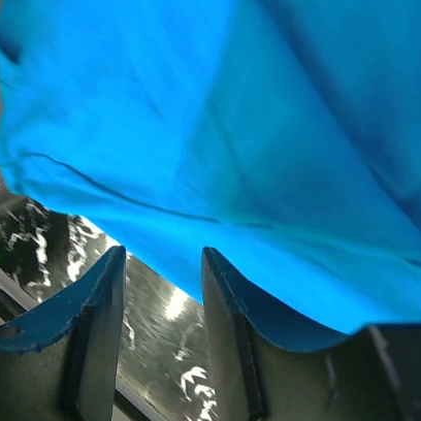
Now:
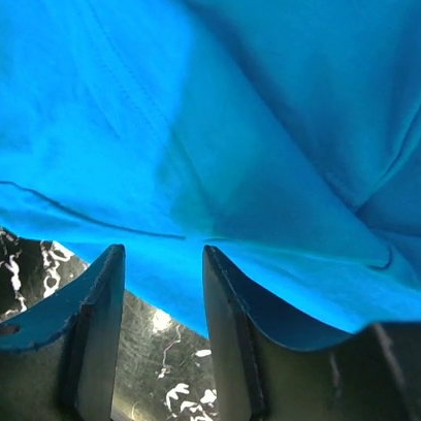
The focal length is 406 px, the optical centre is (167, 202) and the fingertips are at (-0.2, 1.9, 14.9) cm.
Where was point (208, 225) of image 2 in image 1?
[243, 209]
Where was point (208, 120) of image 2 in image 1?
[252, 101]
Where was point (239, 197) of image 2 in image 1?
[279, 183]
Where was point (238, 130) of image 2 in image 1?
[283, 113]
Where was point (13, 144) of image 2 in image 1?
[51, 117]
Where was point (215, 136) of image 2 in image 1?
[256, 119]
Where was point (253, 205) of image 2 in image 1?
[291, 191]
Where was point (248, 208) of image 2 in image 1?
[285, 194]
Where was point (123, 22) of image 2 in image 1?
out of view
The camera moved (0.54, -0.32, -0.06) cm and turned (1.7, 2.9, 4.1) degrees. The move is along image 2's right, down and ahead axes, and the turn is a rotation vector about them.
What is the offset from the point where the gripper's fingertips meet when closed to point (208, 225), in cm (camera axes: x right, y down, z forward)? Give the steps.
Same point in image 1: (243, 209)
Lens distortion: small
Corrected for the turn = (243, 209) rotated by (-1.7, -2.9, -4.1) degrees = (223, 216)
Parallax in x = 223 - 208 = 15 px
Pixels from centre = 223 - 167 = 56 px
Depth = (focal length * move right - pixels from centre * move ahead) / parallax = (406 * 0.54 - 56 * (-0.06)) / 15 = (219.24 - (-3.36)) / 15 = 222.6 / 15 = 14.8 cm
Right of the camera = (x - centre x) * depth / focal length = (208 - 167) * 14.8 / 406 = 1.5 cm
Down from the camera = (y - centre y) * depth / focal length = (225 - 202) * 14.8 / 406 = 0.8 cm
Offset = (right, down, depth) - fingertips = (1.5, 0.8, 14.8) - (-0.2, 1.9, 14.9) = (1.7, -1.1, -0.1) cm
Is that point where the fingertips would close? maybe
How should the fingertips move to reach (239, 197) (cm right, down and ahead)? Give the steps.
Same point in image 1: (279, 183)
Lens distortion: small
Corrected for the turn = (279, 183) rotated by (-1.7, -2.9, -4.1) degrees = (256, 188)
Parallax in x = 256 - 239 = 17 px
Pixels from centre = 256 - 167 = 89 px
Depth = (focal length * move right - pixels from centre * move ahead) / parallax = (406 * 0.54 - 89 * (-0.06)) / 17 = (219.24 - (-5.34)) / 17 = 224.58 / 17 = 13.2 cm
Right of the camera = (x - centre x) * depth / focal length = (239 - 167) * 13.2 / 406 = 2.3 cm
Down from the camera = (y - centre y) * depth / focal length = (197 - 202) * 13.2 / 406 = -0.2 cm
Offset = (right, down, depth) - fingertips = (2.3, -0.2, 13.2) - (-0.2, 1.9, 14.9) = (2.5, -2.1, -1.7) cm
Is that point where the fingertips would close? no
